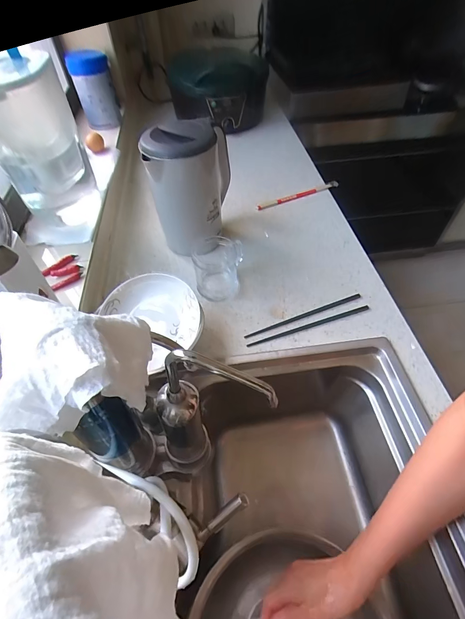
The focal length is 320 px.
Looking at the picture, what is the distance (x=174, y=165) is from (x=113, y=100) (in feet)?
1.947

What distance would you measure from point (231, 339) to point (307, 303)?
0.167m

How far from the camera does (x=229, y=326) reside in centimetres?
58.4

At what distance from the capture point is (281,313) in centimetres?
59.8

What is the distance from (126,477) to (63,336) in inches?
7.54

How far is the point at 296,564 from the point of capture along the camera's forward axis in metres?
0.392

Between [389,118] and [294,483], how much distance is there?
1.456 m

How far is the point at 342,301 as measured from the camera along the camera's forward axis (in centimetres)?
60.5

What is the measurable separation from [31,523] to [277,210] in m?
0.800

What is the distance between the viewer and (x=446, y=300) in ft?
5.743

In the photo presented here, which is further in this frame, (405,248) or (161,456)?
(405,248)

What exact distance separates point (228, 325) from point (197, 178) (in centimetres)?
26.4

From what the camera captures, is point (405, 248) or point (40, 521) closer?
point (40, 521)

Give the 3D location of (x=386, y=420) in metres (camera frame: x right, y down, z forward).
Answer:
(0.248, 0.178, 0.513)

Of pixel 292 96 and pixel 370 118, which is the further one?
pixel 370 118

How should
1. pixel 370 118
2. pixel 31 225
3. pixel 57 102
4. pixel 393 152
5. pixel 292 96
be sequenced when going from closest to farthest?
pixel 57 102 < pixel 31 225 < pixel 292 96 < pixel 370 118 < pixel 393 152

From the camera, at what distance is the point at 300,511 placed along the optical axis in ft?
1.991

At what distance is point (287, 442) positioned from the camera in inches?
25.36

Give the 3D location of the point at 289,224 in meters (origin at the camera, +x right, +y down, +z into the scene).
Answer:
(0.137, -0.203, 0.764)

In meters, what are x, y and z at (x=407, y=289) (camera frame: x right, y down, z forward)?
(0.969, -0.112, 1.774)

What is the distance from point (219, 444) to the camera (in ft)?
2.070

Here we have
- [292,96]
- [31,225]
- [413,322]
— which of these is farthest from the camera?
[413,322]

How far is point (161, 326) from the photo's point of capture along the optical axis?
535mm
